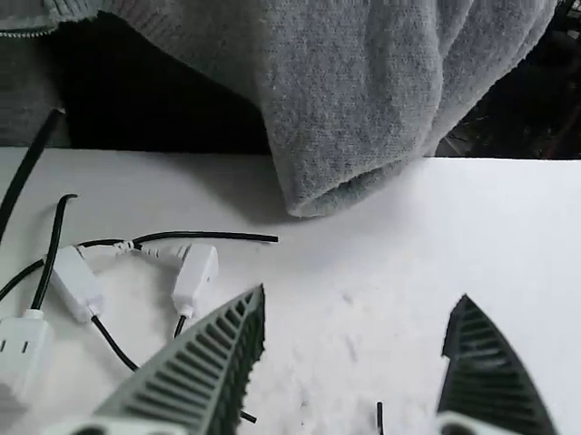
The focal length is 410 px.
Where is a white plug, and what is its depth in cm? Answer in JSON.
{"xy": [27, 335], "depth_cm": 26.7}
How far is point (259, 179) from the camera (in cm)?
42.5
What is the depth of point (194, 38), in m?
0.325
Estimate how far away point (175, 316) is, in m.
0.308
